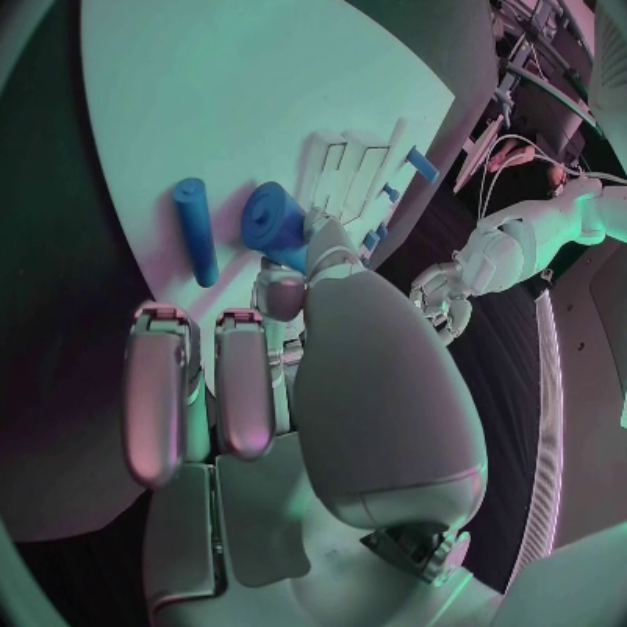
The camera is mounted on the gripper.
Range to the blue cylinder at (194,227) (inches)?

Approximately 3 inches

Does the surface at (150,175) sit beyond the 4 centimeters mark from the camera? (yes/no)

Yes

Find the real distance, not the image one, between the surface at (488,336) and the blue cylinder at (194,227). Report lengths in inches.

Approximately 67 inches

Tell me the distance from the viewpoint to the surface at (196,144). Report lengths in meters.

Approximately 0.07 meters

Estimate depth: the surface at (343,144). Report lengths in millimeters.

Approximately 120 millimeters

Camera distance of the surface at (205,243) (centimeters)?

Approximately 9 centimeters

